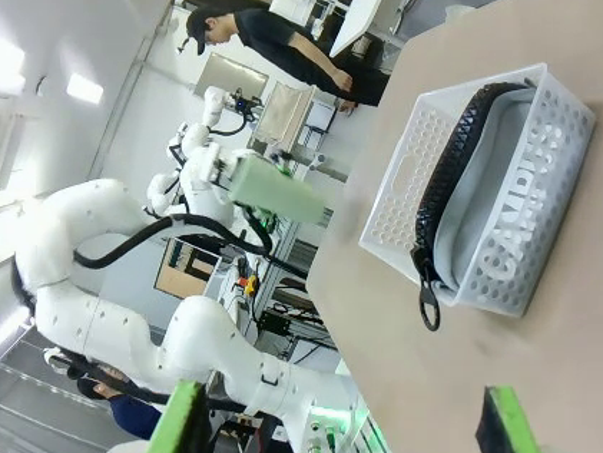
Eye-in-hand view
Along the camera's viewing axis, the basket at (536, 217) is 39.3 cm out.
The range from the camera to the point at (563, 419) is 31.7 cm.
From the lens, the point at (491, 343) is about 43.4 cm away.
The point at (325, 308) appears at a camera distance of 94.2 cm.
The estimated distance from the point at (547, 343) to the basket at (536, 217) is 10.3 cm.
